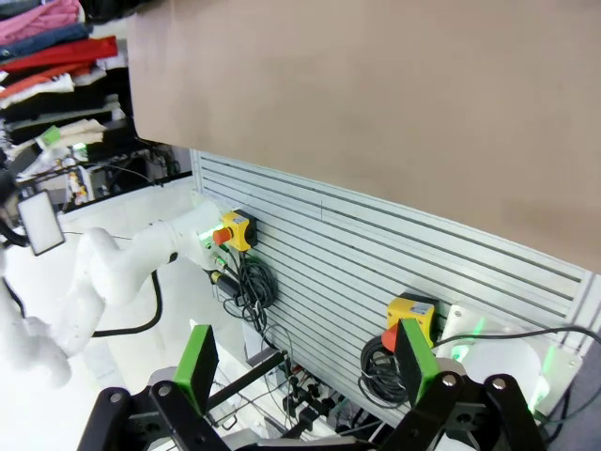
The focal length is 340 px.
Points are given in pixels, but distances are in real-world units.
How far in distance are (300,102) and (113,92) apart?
1.742 m

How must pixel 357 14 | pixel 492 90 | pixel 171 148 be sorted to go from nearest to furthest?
pixel 492 90 → pixel 357 14 → pixel 171 148

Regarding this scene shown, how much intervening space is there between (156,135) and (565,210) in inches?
33.69

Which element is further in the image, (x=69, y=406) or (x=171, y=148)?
(x=171, y=148)

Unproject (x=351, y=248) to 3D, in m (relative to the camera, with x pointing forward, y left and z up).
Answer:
(0.643, -0.098, -0.035)

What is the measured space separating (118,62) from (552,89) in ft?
7.060

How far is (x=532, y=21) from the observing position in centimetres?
19.9

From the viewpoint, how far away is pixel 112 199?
1059 mm

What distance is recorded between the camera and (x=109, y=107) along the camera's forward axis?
1.639 m

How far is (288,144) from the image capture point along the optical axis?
0.471 m

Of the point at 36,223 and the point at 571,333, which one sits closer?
the point at 571,333

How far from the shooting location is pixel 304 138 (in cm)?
44.4

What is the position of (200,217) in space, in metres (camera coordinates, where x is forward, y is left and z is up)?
(0.905, 0.273, 0.035)

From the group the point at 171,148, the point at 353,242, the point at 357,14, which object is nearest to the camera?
the point at 357,14

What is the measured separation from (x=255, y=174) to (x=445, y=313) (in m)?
0.508

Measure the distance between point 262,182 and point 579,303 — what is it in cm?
67.3

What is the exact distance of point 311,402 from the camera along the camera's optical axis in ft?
2.825

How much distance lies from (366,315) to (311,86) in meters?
0.461

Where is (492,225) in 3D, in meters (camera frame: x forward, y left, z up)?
(0.301, -0.191, 0.004)

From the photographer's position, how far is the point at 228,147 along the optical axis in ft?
1.903

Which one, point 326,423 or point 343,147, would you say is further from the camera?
point 326,423

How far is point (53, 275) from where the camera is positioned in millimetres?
973

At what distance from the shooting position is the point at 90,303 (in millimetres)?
689
